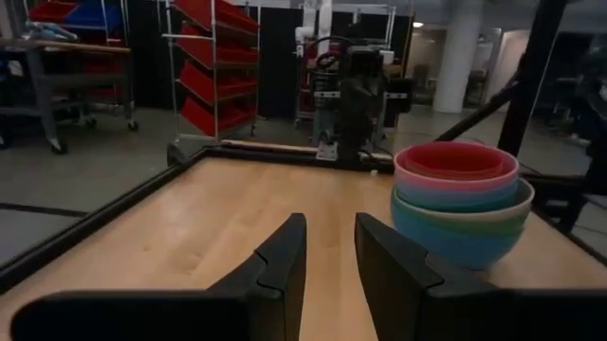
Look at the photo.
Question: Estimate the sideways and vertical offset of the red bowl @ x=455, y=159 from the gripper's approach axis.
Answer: Right: 21.3 centimetres, down: 8.1 centimetres

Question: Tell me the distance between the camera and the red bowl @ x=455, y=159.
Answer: 45.7 centimetres

